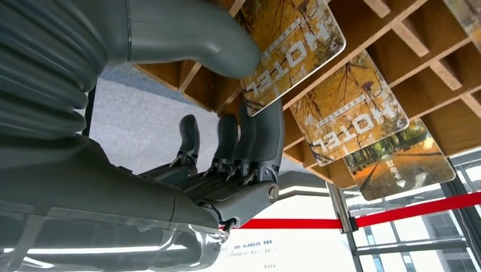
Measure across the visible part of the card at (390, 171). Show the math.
Real size ≈ 4.9 cm
Endpoints: (359, 189), (438, 146)
Size in pixels = √((438 - 359)² + (189 - 146)²) = 90 px
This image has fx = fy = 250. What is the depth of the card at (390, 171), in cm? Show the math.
Distance = focal length × real size / size in pixels = 250 × 4.9 / 90 = 13.6 cm
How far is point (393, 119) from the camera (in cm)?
10.6
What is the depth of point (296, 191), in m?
3.495
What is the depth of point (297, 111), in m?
0.142
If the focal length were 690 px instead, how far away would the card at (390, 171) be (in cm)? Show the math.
Distance = focal length × real size / size in pixels = 690 × 4.9 / 90 = 37.6 cm
